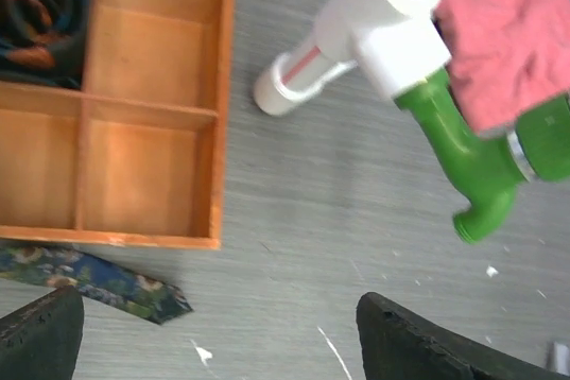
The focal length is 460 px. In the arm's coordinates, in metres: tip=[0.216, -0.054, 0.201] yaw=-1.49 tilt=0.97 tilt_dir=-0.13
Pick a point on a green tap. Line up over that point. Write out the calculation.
Green tap: at (497, 158)
Spot straight below the gripper: (147, 288)
Offset right in the picture ~ 0.147 m
Offset up in the picture ~ 0.064 m
Picture right, in the arm's axes = (cos(yaw), sin(yaw)) = (cos(-1.49), sin(-1.49)) = (0.081, -0.997)
Picture up, in the arm's axes = (-sin(yaw), cos(yaw)) = (0.997, 0.081)
Move = offset right * picture right + offset up * picture up = 0.147 * (0.081, -0.997) + 0.064 * (0.997, 0.081) = (0.076, -0.141) m
Goal = tip + move = (0.216, -0.054) + (0.076, -0.141) = (0.292, -0.195) m
Length of the move = sqrt(0.076**2 + (-0.141)**2) = 0.160 m
Lined up already (within 0.02 m)? 0.160 >= 0.02, so no
